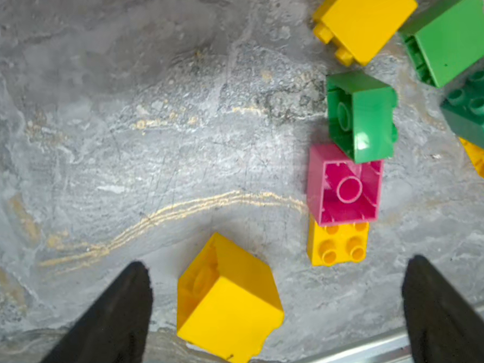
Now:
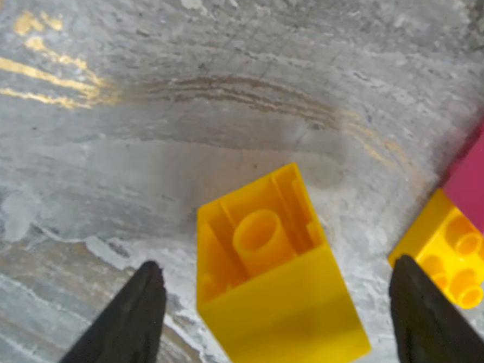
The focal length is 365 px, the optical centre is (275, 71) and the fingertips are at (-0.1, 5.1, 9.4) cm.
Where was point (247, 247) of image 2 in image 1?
[198, 289]
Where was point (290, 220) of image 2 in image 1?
[215, 267]
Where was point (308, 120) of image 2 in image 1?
[211, 208]
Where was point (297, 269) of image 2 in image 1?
[214, 293]
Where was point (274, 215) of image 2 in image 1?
[207, 266]
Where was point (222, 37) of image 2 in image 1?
[142, 195]
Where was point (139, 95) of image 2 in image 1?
[119, 242]
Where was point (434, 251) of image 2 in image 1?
[323, 237]
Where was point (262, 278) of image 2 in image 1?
[200, 304]
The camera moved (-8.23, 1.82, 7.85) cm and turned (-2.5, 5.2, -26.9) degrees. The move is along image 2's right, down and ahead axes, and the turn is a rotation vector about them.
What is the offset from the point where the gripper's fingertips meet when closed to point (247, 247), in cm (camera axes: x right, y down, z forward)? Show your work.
Same point in image 1: (198, 289)
Lens distortion: small, but non-square pixels can throw off triangulation
Depth by eye ≈ 8.5 cm
Right of the camera ≈ -0.6 cm
Down from the camera ≈ 3.8 cm
Offset = (right, down, depth) - fingertips = (-0.6, 3.8, 8.5) - (-0.1, 5.1, 9.4) = (-0.5, -1.3, -0.9) cm
Between the fingers? maybe
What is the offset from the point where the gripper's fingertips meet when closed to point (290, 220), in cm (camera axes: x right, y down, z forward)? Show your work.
Same point in image 1: (215, 267)
Lens distortion: small
With the camera's turn undone = (215, 267) rotated by (2.5, -5.2, 26.9) degrees = (103, 197)
Disparity in x = 103 - 290 = -187 px
Pixels from centre = 103 - 275 = -172 px
Depth = (focal length × move right - pixels from centre × move ahead) / disparity = (365 × (-8.23) - (-172) × 7.85) / (-187) = (-3003.95 - (-1350.2)) / (-187) = -1653.75 / (-187) = 8.8 cm
Right of the camera ≈ 0.4 cm
Down from the camera ≈ 3.3 cm
Offset = (right, down, depth) - fingertips = (0.4, 3.3, 8.8) - (-0.1, 5.1, 9.4) = (0.5, -1.8, -0.6) cm
Between the fingers? no
